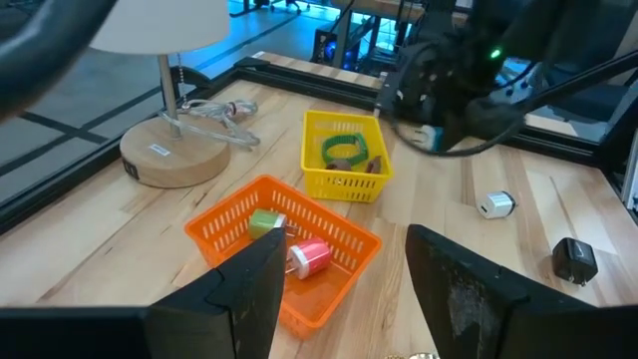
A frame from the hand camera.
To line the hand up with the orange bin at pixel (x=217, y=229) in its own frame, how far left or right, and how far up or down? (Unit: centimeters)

The sideways and vertical offset from the gripper's axis to the orange bin at pixel (x=217, y=229) is 11.5 centimeters left and 10.1 centimeters down.

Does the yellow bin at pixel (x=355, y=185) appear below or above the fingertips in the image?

The yellow bin at pixel (x=355, y=185) appears above the fingertips in the image.

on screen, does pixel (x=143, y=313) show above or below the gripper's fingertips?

Pixel (x=143, y=313) appears below the gripper's fingertips in the image.

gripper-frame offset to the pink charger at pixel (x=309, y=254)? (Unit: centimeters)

In the end effector's own frame, reaching the pink charger at pixel (x=309, y=254) takes a move of 2.2 centimeters left, 12.0 centimeters down and 17.8 centimeters forward.

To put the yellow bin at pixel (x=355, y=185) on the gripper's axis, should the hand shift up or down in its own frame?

For pointing at the yellow bin at pixel (x=355, y=185), the required vertical shift in the gripper's own frame is down.

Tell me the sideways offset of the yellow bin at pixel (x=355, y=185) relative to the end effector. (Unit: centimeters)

The arm's lateral step to align the jaws with the yellow bin at pixel (x=355, y=185) is 3.2 centimeters right.

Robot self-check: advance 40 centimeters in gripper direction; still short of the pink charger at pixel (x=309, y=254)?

no

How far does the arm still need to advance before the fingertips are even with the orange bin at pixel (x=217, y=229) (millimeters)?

Measured along the approach axis, the fingertips are short of the orange bin at pixel (x=217, y=229) by 193 millimeters.

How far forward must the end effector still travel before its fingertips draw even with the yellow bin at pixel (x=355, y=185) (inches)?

The approach-axis offset between the TCP and the yellow bin at pixel (x=355, y=185) is 11.3 inches.

